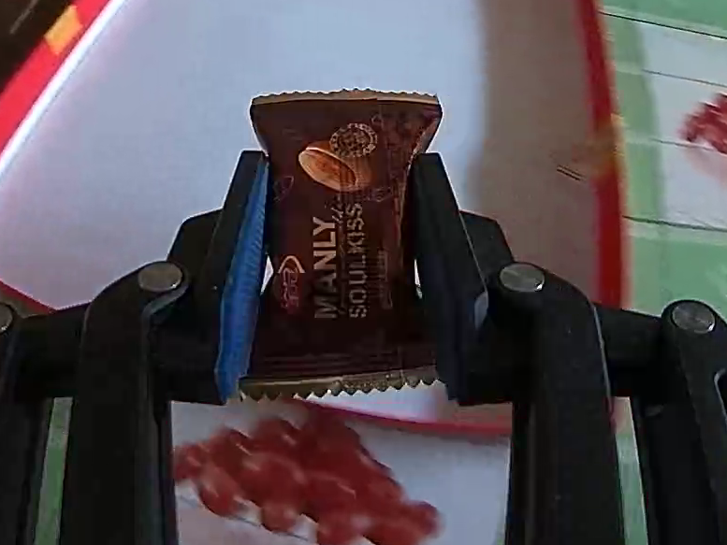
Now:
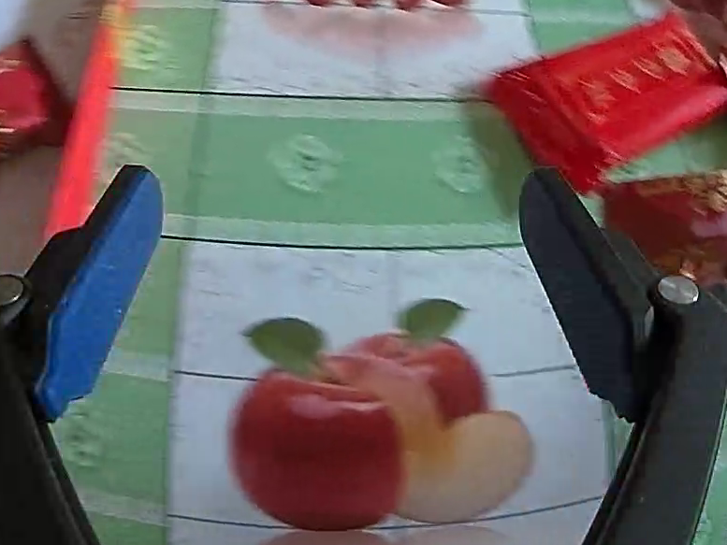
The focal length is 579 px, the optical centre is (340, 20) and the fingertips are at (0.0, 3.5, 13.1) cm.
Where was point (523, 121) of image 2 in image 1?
out of view
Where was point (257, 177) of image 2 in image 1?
[704, 292]
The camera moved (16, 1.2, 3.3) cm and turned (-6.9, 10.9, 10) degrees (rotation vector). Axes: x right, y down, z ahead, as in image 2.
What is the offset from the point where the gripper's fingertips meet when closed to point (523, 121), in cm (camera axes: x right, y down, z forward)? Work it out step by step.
In image 1: out of view, so can't triangulate
Estimated depth ≈ 20.6 cm
Right of the camera ≈ 6.8 cm
Down from the camera ≈ 3.8 cm
From the fingertips = (right, down, depth) - fingertips = (6.8, 3.8, 20.6) - (0.0, 3.5, 13.1) = (6.8, 0.3, 7.5) cm
Would the fingertips close on that exact spot? no
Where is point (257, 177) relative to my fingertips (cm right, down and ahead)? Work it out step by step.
In image 1: (704, 292)
Lens distortion: too large to triangulate
Estimated depth ≈ 19.4 cm
Right of the camera ≈ -2.9 cm
Down from the camera ≈ 5.4 cm
From the fingertips = (right, down, depth) - fingertips = (-2.9, 5.4, 19.4) - (0.0, 3.5, 13.1) = (-2.9, 1.9, 6.3) cm
Would the fingertips close on that exact spot? no
